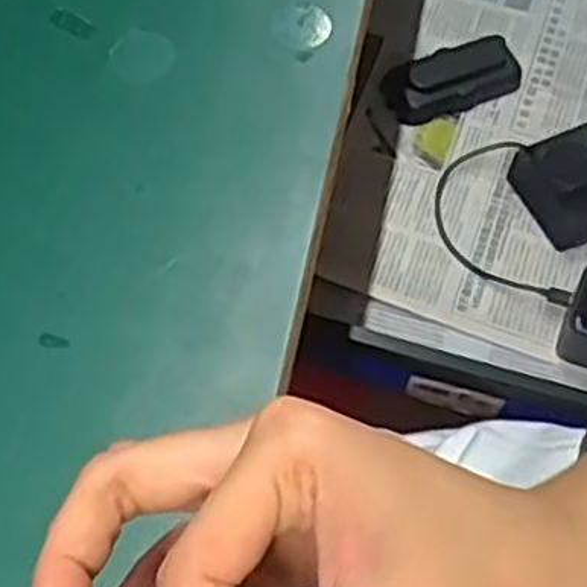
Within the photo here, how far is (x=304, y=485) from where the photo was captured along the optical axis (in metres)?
0.212

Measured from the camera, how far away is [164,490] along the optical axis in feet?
0.751

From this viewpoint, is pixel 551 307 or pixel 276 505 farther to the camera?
pixel 551 307

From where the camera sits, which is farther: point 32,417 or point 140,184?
point 140,184

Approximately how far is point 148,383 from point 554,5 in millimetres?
615

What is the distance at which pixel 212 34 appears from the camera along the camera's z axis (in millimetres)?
466

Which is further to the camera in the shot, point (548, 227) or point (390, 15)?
point (390, 15)

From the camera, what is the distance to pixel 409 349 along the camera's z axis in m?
0.593

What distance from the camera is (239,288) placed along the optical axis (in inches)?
15.70

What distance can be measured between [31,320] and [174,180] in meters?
0.088

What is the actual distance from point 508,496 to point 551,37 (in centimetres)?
67.1

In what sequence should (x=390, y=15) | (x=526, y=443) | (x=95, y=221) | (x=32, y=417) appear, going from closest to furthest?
(x=32, y=417)
(x=95, y=221)
(x=526, y=443)
(x=390, y=15)

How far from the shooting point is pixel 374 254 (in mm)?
712

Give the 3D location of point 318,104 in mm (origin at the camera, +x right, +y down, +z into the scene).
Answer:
(11, -86, 443)

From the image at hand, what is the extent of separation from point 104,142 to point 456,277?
0.350 m

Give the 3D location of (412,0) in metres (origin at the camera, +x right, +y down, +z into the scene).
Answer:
(0.101, -0.249, 0.829)

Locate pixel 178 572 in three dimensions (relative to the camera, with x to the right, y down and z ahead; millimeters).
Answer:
(-25, 60, 207)

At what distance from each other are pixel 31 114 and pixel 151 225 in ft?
0.275

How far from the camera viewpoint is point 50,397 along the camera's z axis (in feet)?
1.216

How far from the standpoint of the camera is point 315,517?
21.3 cm

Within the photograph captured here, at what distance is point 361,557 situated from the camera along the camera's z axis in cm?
21.2

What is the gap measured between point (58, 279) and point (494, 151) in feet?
1.473

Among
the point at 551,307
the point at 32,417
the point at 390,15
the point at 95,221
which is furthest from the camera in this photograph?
the point at 390,15
